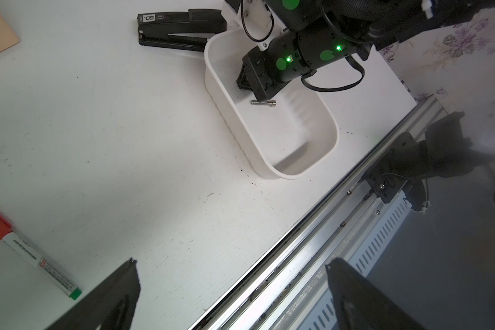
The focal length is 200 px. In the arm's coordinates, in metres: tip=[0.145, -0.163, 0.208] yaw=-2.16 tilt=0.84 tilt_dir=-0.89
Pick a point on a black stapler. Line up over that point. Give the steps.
Black stapler: pixel (177, 29)
Where the gripper would land: (191, 242)
Gap right in the image ≈ -0.049 m
Gap up in the image ≈ 0.311 m
Image right, in the arm's axes = (cos(yaw), sin(yaw)) = (cos(-2.16), sin(-2.16)) = (-0.556, -0.831)
Image up, in the arm's axes = (-sin(yaw), cos(yaw)) = (0.831, -0.556)
Move = gap right × image right + gap up × image up = -0.049 × (-0.556, -0.831) + 0.311 × (0.831, -0.556) = (0.286, -0.132) m
Goal = tip + move = (0.145, -0.163) + (0.286, -0.132) = (0.431, -0.295) m
Distance to move = √(0.286² + (-0.132)²) = 0.315 m
Lined up to begin with (within 0.02 m)? 0.315 ≥ 0.02, so no
